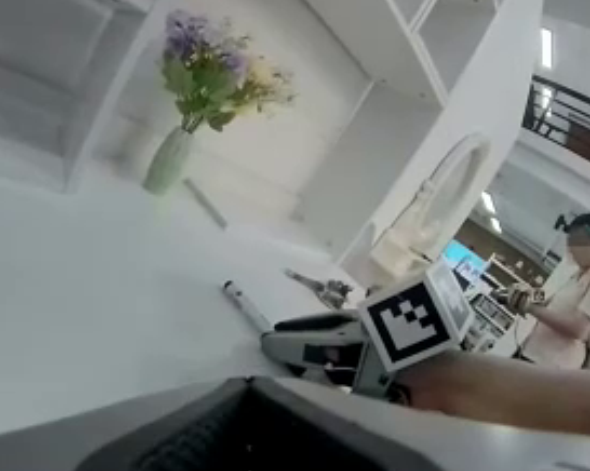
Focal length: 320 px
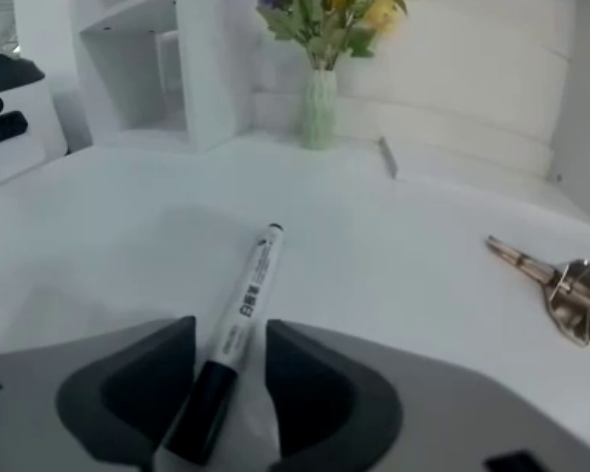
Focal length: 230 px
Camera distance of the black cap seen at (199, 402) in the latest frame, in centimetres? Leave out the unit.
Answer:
9.2
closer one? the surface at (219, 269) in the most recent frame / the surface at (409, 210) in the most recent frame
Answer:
surface at (219, 269) in the most recent frame
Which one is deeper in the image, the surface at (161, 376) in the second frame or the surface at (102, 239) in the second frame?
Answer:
surface at (102, 239) in the second frame
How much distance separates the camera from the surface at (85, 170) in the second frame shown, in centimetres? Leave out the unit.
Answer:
25.2
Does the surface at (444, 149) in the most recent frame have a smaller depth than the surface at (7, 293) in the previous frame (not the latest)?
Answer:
nope
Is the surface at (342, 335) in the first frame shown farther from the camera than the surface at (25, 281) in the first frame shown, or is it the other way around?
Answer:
surface at (342, 335) in the first frame shown
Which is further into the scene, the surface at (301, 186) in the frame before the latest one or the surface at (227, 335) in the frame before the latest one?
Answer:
surface at (301, 186) in the frame before the latest one
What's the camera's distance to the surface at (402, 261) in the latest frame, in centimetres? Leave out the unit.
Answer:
18.5
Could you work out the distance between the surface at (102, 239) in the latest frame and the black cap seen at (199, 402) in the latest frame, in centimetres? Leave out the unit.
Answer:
15.2
